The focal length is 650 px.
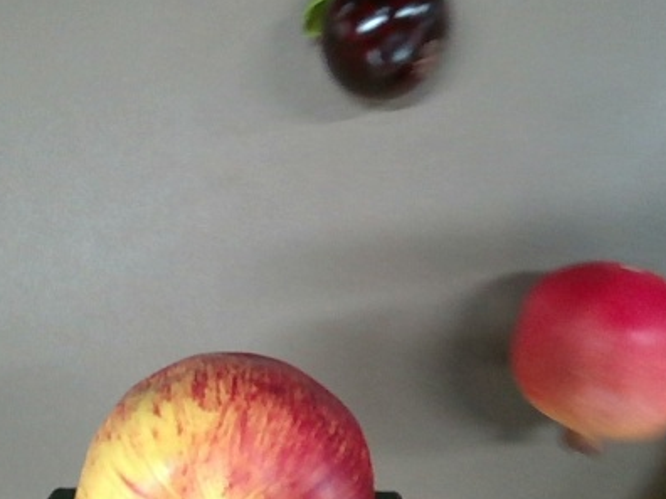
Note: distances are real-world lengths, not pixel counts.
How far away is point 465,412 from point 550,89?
0.555 feet

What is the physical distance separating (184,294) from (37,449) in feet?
0.397

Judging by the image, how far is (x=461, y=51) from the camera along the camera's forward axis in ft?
1.119

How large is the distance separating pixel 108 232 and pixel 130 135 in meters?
0.053

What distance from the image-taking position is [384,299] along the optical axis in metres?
0.342

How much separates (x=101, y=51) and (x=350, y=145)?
0.457 ft

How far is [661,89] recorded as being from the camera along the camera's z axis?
1.125ft

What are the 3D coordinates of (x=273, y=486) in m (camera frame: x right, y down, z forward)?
(-0.012, 0.048, 0.128)

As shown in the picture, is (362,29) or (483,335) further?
(483,335)

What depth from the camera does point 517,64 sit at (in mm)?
341

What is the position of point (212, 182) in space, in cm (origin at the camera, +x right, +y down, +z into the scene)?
(-6.3, -3.5, 34.0)

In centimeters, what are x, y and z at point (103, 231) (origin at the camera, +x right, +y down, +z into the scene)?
(-12.3, -1.0, 33.9)

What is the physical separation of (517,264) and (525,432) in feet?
0.289

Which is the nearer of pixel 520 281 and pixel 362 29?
pixel 362 29

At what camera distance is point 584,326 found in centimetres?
27.8

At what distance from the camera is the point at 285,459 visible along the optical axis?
13.0 centimetres

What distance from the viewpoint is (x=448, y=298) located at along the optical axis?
343 mm

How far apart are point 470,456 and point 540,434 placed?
3.8cm

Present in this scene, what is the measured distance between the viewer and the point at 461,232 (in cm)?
34.2

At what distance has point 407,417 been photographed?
34.4cm
